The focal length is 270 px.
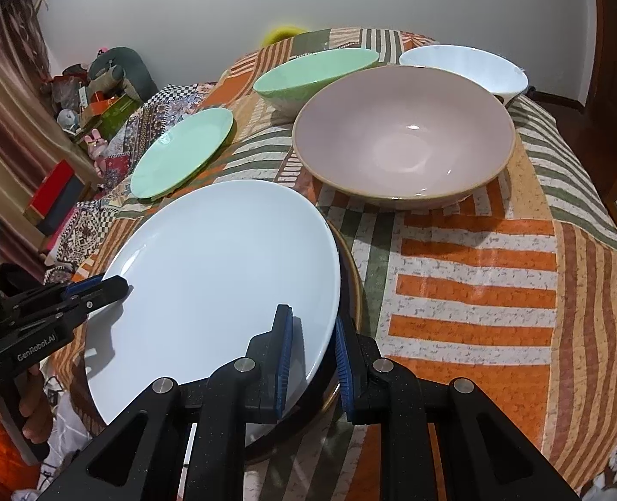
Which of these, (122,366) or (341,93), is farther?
(341,93)

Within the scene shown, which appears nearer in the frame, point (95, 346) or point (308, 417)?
point (308, 417)

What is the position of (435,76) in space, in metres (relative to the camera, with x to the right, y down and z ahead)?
(0.107, -0.147, 0.170)

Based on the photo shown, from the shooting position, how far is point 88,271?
34.0 cm

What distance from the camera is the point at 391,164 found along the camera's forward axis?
0.20 metres

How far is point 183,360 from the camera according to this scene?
13.7 centimetres

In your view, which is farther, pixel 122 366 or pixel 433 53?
pixel 433 53

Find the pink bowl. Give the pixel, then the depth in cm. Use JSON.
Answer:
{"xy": [403, 137], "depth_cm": 20.8}

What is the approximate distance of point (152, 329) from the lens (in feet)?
0.50

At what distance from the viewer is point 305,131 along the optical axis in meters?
0.18

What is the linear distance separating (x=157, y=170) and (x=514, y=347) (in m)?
0.46

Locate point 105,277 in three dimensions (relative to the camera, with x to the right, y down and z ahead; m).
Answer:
(-0.171, 0.023, 0.176)

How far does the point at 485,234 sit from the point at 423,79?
140 millimetres

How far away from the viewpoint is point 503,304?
127mm

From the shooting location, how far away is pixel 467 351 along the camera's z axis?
4.88 inches

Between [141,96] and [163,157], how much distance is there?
4.616ft

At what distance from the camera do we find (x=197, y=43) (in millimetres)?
1114

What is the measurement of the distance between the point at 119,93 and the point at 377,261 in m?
1.88

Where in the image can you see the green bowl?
(311, 77)
